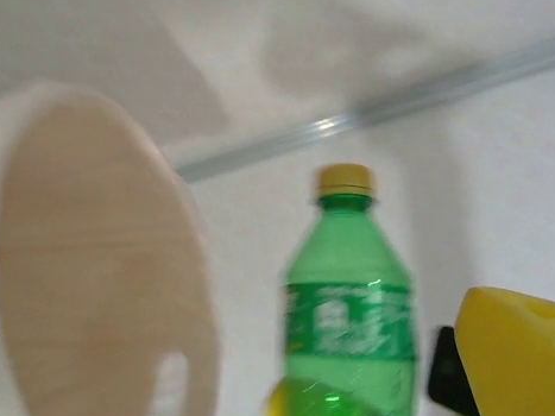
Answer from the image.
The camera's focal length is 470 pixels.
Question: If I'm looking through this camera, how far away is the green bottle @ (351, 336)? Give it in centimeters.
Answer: 20.2 cm

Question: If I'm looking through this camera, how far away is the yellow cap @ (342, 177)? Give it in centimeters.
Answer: 23.7 cm

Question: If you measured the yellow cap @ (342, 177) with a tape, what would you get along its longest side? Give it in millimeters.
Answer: 27 mm

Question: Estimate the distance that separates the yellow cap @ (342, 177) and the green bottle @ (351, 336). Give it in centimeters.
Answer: 7.7 cm

